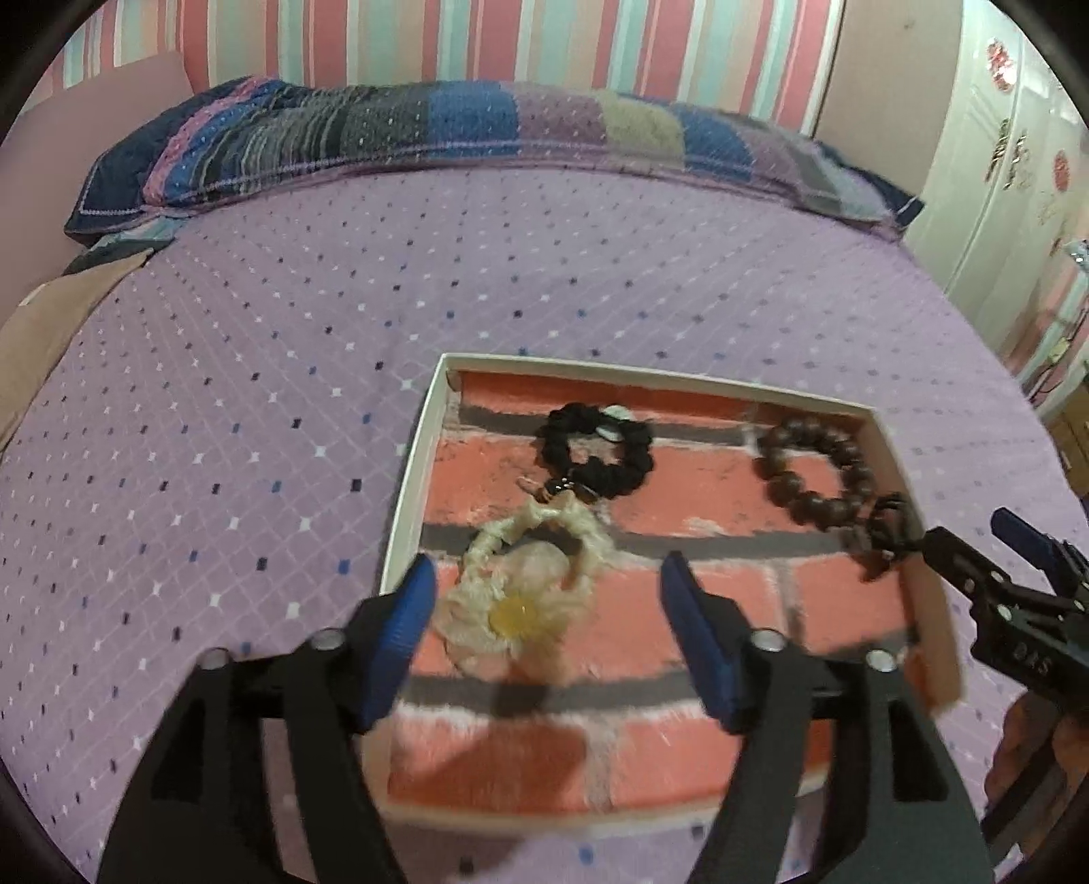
**Tell me the width of the black scrunchie @ (610, 480) in the real world. No need to be exact.**
About 0.07m

**Along the viewing direction, how far away is the black scrunchie @ (610, 480)? No need to be exact.**
About 0.22m

